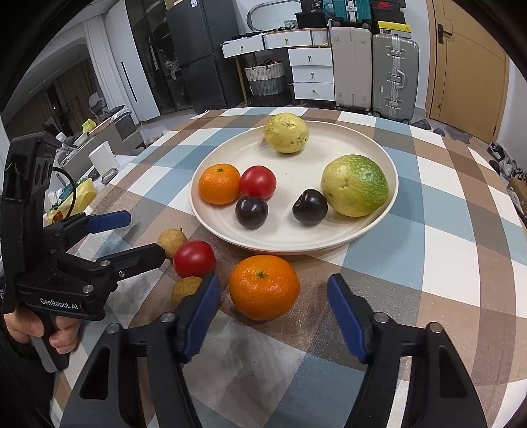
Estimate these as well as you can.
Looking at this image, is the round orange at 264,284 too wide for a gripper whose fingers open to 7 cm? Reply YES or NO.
NO
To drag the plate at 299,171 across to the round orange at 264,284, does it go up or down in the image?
down
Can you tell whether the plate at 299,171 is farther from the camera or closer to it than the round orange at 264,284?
farther
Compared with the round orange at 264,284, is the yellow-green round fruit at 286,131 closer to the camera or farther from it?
farther
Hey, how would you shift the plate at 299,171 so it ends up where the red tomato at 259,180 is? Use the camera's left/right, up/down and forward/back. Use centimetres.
left: 4.1 cm, then down: 2.0 cm, then back: 4.2 cm
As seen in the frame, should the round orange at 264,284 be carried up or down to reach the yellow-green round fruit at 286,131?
up
